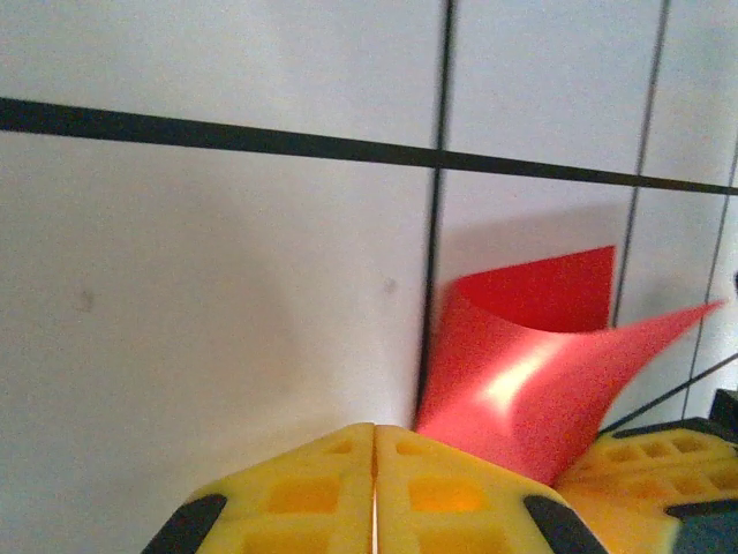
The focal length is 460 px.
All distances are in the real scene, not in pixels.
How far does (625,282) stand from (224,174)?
0.155m

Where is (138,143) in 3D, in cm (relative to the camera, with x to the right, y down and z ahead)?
(-3.3, -2.0, 6.6)

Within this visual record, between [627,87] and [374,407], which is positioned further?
[627,87]

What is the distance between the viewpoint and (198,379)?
78 millimetres

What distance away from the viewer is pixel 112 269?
0.220 ft

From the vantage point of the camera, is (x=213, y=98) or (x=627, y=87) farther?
(x=627, y=87)

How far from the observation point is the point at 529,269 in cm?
13.1

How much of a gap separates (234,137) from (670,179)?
17.6 centimetres

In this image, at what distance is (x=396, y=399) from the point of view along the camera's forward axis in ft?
0.355

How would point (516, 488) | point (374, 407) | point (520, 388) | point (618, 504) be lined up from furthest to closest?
point (618, 504), point (520, 388), point (374, 407), point (516, 488)

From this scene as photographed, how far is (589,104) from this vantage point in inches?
5.27

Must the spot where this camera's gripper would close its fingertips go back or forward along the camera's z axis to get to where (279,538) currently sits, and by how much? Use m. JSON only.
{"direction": "back", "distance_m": 0.035}

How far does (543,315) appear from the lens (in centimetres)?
14.0

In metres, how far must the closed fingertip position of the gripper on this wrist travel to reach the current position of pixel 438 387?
0.027

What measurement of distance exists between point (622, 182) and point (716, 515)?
107 mm

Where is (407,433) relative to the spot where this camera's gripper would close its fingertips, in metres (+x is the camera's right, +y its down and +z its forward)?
(0.006, -0.006, -0.009)

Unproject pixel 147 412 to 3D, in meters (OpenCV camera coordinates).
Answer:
(-0.036, 0.022, 0.074)

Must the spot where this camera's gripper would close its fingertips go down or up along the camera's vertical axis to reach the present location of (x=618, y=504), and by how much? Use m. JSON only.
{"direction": "down", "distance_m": 0.040}

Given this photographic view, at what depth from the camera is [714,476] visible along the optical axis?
150 millimetres

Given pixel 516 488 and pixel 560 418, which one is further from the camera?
pixel 560 418

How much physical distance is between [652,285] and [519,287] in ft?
0.305

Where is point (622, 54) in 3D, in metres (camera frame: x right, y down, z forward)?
(0.079, -0.069, 0.139)

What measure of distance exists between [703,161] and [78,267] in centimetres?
23.2

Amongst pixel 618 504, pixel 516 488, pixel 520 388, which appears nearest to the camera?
pixel 516 488

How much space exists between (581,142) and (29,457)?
148 mm

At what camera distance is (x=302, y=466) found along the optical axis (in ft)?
0.237

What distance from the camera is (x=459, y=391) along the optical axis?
11.4cm
